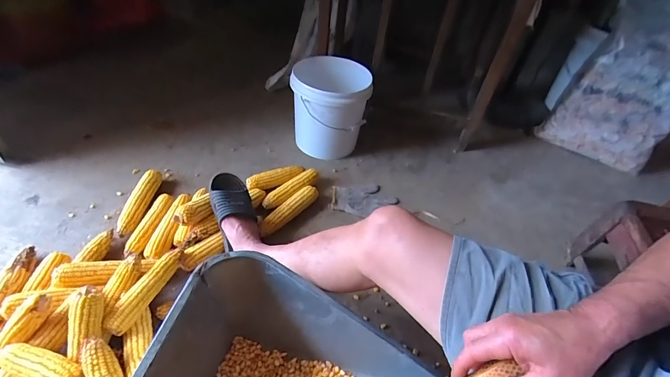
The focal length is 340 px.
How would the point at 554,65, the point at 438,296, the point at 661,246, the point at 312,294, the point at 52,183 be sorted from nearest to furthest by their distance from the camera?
1. the point at 661,246
2. the point at 438,296
3. the point at 312,294
4. the point at 52,183
5. the point at 554,65

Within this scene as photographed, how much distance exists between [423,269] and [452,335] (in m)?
0.090

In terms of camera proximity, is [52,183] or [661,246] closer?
[661,246]

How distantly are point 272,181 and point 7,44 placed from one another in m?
1.761

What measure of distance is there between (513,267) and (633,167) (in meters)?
1.285

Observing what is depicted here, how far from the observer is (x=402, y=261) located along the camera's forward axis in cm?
48.9

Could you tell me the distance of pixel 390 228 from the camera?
19.78 inches

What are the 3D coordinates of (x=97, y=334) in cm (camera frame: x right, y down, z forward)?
(-44.7, 27.5, 63.3)

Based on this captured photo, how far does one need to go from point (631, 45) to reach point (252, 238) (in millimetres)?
1383

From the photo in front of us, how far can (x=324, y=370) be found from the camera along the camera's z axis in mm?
660

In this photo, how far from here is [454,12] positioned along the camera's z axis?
1322 mm

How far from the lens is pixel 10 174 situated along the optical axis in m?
1.079

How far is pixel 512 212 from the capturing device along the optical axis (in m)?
1.131

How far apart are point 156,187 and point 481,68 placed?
1382mm

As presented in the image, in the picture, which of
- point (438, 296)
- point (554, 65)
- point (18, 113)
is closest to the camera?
point (438, 296)

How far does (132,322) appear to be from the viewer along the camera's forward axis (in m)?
0.677

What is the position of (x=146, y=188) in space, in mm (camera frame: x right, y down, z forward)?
(-565, -1, 1012)

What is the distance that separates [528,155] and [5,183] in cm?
186.4

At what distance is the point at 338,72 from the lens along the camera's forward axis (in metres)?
1.327

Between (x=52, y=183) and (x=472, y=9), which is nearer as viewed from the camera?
(x=52, y=183)

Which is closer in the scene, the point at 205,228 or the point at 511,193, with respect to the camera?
the point at 205,228

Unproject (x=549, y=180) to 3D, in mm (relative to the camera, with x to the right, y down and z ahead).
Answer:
(806, -29, 1294)

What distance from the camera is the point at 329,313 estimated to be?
24.50 inches
